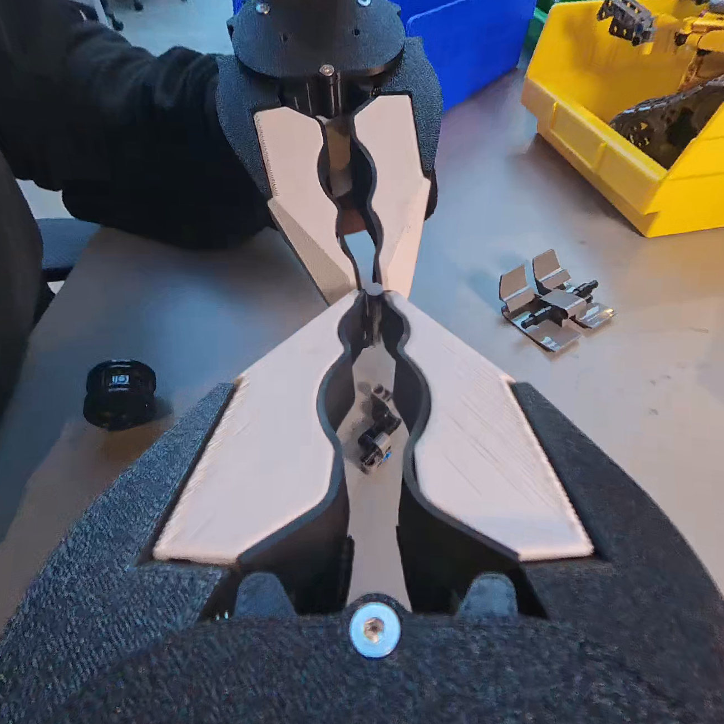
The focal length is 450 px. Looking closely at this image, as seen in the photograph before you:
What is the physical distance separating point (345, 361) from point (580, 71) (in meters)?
0.45

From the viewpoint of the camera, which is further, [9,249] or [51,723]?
[9,249]

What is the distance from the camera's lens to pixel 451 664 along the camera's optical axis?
5.0cm

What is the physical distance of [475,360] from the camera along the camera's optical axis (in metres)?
0.10

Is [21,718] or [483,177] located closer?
[21,718]

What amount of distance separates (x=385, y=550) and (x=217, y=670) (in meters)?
0.15

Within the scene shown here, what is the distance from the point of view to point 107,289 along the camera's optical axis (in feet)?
1.00

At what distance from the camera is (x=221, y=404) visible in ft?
0.30

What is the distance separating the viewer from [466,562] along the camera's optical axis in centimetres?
7.0

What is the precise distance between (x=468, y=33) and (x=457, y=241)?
0.24m

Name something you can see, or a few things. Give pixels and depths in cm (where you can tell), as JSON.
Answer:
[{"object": "grey plate assembly", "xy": [555, 306], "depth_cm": 25.7}, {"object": "pin", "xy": [372, 309]}, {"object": "black wheel hub", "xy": [119, 393], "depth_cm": 21.5}]

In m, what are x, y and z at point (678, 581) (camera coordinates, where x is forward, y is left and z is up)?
(0.060, -0.043, -0.029)

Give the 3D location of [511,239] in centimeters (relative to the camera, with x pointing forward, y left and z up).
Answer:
(32.1, -11.1, 9.1)

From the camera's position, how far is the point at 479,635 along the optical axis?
0.171ft

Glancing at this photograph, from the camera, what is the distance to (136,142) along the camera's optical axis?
1.039ft

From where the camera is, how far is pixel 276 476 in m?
0.08

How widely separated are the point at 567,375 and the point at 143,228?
308 mm
